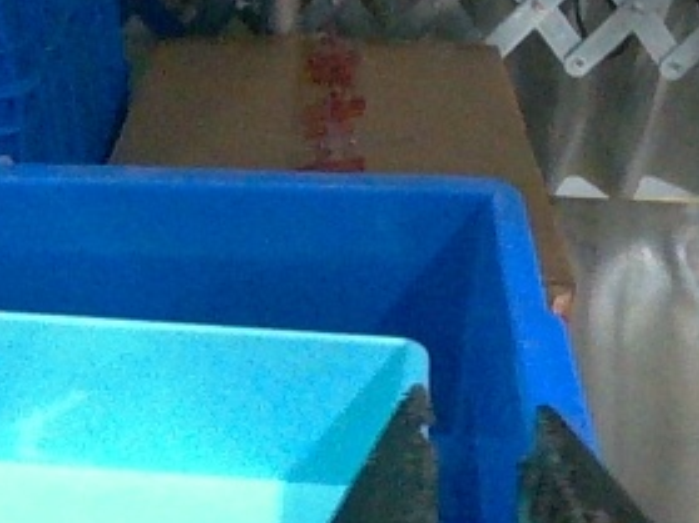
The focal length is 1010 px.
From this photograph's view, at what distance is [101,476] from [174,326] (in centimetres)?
10.6

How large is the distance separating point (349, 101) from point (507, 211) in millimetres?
491

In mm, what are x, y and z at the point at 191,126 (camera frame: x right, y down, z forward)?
(-144, -125, 919)

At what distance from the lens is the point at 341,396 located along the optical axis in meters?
0.520

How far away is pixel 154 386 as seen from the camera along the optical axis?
526 mm

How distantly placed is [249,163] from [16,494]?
1.298ft

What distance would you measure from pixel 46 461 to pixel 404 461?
509 millimetres

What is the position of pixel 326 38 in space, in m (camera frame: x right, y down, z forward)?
(-0.024, -0.241, 1.069)

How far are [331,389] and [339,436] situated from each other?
3.1 cm

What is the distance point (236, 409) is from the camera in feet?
1.739

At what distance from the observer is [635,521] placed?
0.084 metres

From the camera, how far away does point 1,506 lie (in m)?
0.540

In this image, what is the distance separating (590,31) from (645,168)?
840 mm

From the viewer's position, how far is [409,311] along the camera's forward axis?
54.1cm

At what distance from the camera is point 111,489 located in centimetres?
54.9

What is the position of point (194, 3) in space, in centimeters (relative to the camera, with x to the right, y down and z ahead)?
(-17.4, -29.1, 111.9)

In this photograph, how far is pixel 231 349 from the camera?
51.0 cm

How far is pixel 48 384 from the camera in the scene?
53.0cm
